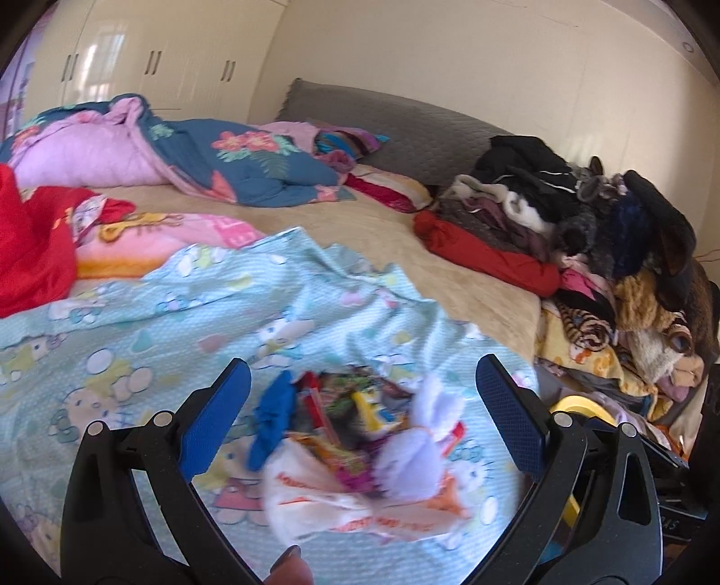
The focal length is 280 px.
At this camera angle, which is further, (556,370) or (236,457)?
(556,370)

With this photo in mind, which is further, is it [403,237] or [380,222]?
[380,222]

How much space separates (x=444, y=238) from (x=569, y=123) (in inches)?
52.33

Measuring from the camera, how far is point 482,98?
1.328 metres

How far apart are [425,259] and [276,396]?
0.632 meters

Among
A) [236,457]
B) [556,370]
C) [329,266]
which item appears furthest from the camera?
[556,370]

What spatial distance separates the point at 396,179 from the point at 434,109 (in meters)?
0.603

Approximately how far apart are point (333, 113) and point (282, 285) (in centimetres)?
175.5

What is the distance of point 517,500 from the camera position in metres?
0.216

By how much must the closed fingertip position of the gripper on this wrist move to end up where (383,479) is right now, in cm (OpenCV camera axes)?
(1.7, 10.3, 3.2)

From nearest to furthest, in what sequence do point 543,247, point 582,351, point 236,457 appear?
point 236,457
point 582,351
point 543,247

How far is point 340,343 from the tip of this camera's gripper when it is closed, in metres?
0.228

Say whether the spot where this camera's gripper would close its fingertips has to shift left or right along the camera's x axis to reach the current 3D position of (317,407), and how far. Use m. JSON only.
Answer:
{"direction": "left", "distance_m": 0.035}

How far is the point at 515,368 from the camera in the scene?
386mm

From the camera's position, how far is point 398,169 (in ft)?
4.961

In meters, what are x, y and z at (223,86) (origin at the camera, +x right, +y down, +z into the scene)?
(-1.332, -1.954, 1.938)

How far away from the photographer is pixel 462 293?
2.116ft

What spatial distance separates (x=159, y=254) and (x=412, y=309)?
1.370 feet

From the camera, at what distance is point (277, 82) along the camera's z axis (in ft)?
6.859

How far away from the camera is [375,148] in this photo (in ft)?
4.960

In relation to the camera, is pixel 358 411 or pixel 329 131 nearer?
pixel 358 411

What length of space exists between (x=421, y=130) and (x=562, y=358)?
1.389 meters

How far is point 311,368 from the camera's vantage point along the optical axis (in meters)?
0.308

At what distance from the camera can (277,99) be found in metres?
2.149

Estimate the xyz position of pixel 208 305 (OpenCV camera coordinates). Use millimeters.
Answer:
(-194, 25, 317)

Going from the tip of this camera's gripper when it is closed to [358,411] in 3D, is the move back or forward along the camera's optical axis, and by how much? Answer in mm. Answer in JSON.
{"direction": "forward", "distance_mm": 89}

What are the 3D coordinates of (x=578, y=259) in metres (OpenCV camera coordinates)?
(0.766, -0.093, 0.747)
